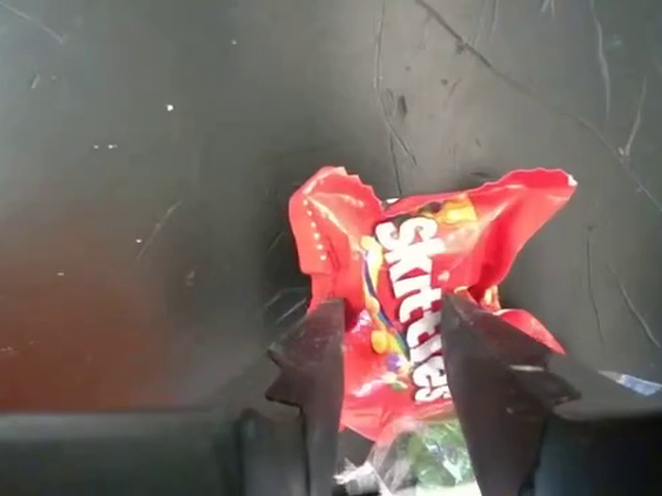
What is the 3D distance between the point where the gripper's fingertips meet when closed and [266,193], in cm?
4.5

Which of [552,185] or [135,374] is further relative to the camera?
[135,374]

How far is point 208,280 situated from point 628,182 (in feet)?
0.377

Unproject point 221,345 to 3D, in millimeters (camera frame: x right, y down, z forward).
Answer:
(-29, 26, 122)

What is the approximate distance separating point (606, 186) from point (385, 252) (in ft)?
0.212

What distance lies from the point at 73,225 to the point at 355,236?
0.074m

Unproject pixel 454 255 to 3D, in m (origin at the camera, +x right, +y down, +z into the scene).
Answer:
(0.029, 0.002, 0.103)

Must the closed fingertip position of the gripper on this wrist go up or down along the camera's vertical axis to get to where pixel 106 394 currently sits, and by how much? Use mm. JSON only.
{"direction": "down", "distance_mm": 22}

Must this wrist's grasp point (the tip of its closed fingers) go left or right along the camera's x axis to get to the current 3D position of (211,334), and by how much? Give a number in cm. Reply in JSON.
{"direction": "left", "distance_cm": 4.7}

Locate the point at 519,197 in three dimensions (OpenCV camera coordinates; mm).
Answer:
(44, -12, 103)

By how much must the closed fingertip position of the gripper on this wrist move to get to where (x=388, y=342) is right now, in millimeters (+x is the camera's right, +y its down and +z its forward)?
(-1, 5, -2)

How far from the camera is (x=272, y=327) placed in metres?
0.121

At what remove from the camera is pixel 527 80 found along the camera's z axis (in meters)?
0.113

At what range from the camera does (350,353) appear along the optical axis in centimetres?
10.9

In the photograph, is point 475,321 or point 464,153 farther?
point 464,153

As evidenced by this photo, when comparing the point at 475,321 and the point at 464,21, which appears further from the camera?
the point at 464,21

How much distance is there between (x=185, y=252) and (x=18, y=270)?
0.044m

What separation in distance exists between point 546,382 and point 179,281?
0.091 m

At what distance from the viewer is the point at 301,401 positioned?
62 mm

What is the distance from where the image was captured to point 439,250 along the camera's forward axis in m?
0.102

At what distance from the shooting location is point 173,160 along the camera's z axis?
115mm

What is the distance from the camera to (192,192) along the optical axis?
0.116m

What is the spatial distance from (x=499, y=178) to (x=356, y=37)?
5.1 centimetres

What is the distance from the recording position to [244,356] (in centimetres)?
12.3

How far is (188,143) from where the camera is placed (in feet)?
0.377
